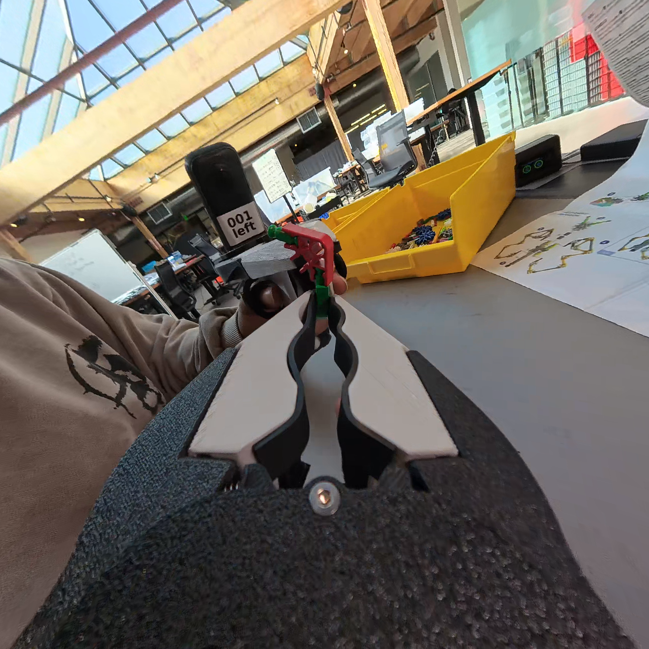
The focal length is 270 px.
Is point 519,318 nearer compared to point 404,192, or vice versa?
point 519,318

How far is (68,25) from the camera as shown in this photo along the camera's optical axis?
4.074m

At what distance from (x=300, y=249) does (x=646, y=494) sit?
0.659ft

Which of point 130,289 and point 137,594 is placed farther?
point 130,289

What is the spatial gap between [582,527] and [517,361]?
116 mm

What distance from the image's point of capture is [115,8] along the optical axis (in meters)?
4.113

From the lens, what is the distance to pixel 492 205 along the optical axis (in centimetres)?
40.5

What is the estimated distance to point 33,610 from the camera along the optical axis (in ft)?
0.509

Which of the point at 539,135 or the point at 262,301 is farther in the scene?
the point at 539,135

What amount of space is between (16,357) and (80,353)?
5.2cm

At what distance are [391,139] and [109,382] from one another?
408.5 cm

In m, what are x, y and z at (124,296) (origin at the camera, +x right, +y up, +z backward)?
(-2.117, 0.296, -2.888)

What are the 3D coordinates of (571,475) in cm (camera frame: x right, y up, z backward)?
(13.2, -8.0, -14.6)

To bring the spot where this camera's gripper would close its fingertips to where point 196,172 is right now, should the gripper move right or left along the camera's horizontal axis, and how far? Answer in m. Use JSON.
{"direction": "left", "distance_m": 0.105}

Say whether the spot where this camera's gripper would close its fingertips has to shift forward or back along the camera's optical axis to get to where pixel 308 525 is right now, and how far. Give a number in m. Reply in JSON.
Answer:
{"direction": "back", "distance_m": 0.104}

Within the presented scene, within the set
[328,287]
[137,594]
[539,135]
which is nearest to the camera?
[137,594]

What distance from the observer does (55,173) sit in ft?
13.857

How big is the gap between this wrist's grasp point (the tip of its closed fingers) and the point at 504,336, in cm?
18.6

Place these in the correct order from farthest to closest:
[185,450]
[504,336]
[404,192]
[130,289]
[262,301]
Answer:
[130,289]
[404,192]
[504,336]
[262,301]
[185,450]

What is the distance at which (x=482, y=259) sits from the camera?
367 millimetres

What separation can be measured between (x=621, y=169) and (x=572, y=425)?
402 millimetres

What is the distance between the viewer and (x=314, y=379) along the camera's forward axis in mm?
334

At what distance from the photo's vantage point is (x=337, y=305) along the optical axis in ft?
0.401

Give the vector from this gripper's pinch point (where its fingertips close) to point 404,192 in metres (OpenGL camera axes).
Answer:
(0.173, 0.272, -0.441)

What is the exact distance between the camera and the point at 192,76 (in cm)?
403.9

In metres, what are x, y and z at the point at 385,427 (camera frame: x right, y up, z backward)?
(0.016, -0.026, -0.070)
